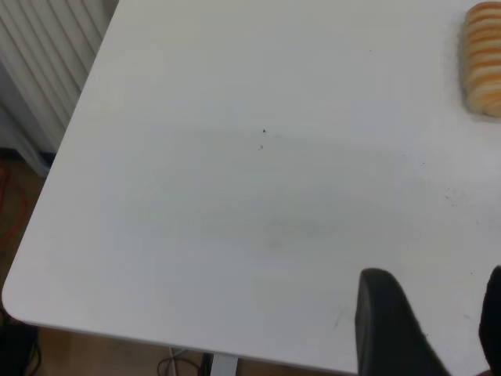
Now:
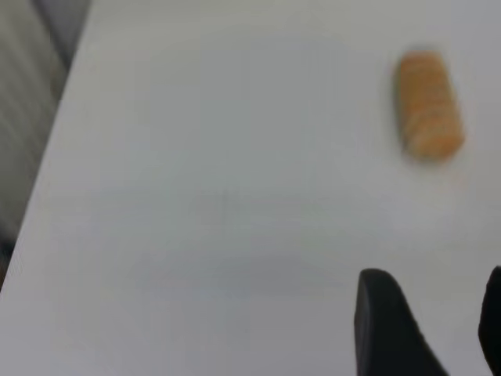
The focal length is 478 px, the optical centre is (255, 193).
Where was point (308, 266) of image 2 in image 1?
[346, 215]
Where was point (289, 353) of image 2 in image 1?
[316, 295]
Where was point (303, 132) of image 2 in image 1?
[359, 78]
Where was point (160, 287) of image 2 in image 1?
[197, 216]
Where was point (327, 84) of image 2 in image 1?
[392, 30]
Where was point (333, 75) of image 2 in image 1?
[399, 21]
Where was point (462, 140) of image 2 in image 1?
out of view
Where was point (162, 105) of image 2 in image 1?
[216, 34]
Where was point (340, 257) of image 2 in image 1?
[380, 209]
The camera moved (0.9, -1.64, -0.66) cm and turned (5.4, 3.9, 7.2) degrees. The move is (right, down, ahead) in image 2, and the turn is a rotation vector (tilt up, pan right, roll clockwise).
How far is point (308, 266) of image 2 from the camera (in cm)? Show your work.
Same point in image 1: (346, 215)
Lens distortion: small
With the camera's turn undone = (346, 215) rotated by (-5.4, -3.9, -7.2) degrees = (318, 250)
Parallax in y = 250 − 266 = -16 px
Pixels from centre = 250 − 193 = 57 px
Depth = (focal length × move down − pixels from centre × move ahead) ÷ parallax = (478 × (-1.64) − 57 × (-0.66)) ÷ (-16) = (-783.92 − (-37.62)) ÷ (-16) = -746.3 ÷ (-16) = 46.6 cm
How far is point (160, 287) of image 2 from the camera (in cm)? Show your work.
Same point in image 1: (197, 216)
Lens distortion: small
With the camera's turn undone = (197, 216) rotated by (-5.4, -3.9, -7.2) degrees = (169, 271)
Parallax in y = 271 − 287 = -16 px
Pixels from centre = 271 − 193 = 78 px
Depth = (focal length × move down − pixels from centre × move ahead) ÷ parallax = (478 × (-1.64) − 78 × (-0.66)) ÷ (-16) = (-783.92 − (-51.48)) ÷ (-16) = -732.44 ÷ (-16) = 45.8 cm
